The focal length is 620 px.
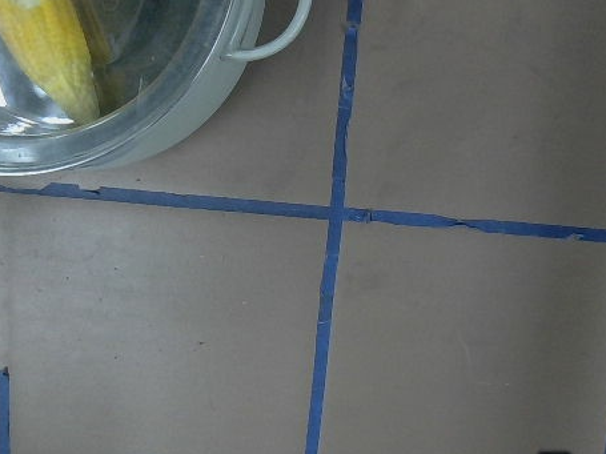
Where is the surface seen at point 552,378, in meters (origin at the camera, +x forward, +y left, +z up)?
(0.479, -0.193, -0.118)

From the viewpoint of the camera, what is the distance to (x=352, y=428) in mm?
486

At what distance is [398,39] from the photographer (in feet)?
1.44

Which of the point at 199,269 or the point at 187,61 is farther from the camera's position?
the point at 199,269

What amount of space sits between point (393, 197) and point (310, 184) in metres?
0.06

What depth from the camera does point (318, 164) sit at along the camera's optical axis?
1.486 feet

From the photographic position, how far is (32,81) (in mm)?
360

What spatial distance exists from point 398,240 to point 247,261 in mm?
115

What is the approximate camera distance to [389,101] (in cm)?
44.6

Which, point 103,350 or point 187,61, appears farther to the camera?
point 103,350

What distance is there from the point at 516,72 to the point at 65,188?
0.34 meters

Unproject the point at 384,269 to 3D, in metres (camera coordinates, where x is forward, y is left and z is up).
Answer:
(0.465, -0.061, -0.032)

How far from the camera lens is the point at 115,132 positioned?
0.32 meters

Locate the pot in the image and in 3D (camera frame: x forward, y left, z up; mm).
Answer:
(184, 124), at (368, 70, 61)

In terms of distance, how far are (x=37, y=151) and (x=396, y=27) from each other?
25.3cm

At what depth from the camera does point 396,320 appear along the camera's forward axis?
0.47 metres

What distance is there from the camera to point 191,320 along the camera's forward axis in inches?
18.59

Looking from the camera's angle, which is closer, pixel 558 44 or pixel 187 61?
pixel 187 61
